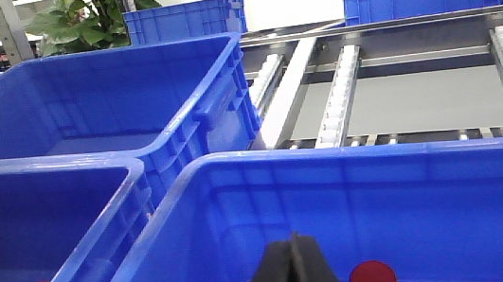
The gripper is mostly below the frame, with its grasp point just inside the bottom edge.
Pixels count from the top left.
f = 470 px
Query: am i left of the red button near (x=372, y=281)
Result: yes
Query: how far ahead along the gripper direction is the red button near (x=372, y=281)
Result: 0.225 metres
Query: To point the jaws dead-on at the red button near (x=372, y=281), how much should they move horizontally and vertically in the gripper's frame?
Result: right by 0.070 metres, then down by 0.168 metres
